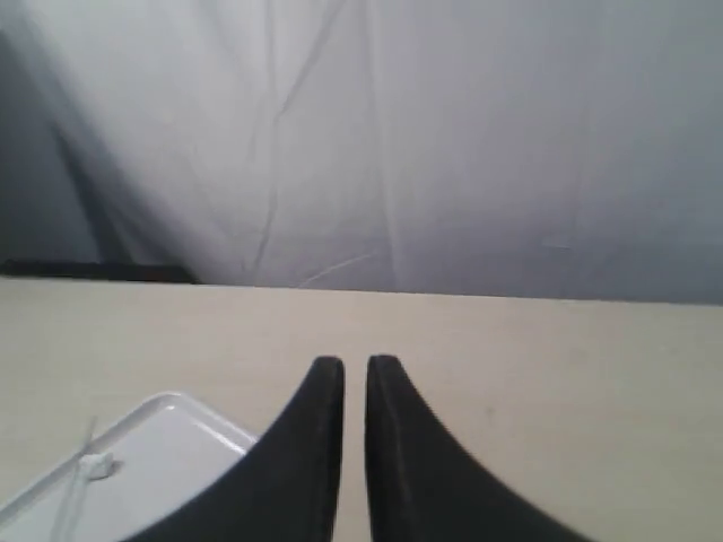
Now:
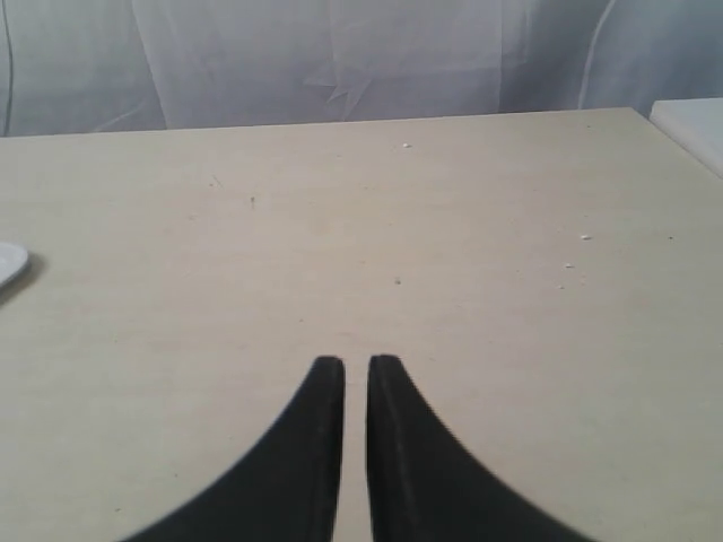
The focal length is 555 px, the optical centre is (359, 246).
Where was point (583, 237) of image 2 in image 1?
out of view
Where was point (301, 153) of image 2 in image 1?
[543, 345]
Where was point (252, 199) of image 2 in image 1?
[497, 411]
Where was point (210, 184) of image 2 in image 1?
[452, 381]
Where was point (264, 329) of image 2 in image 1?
out of view
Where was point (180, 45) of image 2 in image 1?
[418, 205]
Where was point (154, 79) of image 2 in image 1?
[390, 231]
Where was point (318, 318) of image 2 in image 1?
out of view
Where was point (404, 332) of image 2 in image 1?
out of view
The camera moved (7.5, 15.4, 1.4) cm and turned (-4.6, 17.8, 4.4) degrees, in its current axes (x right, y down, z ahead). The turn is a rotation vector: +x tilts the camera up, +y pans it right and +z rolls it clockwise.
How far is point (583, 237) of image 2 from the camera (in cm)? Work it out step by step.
Same point in image 1: out of view, so can't triangulate
Depth ≈ 46.7 cm
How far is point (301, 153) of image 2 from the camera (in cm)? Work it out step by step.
Same point in image 1: (543, 345)
Lens distortion: small
Corrected for the turn = (543, 345) rotated by (4.6, -17.8, -4.4) degrees = (368, 288)
Disparity in y = 288 - 153 = 135 px
Pixels from centre = 288 - 246 = 42 px
Depth = (focal length × move down - pixels from centre × move ahead) / disparity = (555 × 15.4 - 42 × 1.4) / 135 = (8547 - 58.8) / 135 = 8488.2 / 135 = 62.9 cm
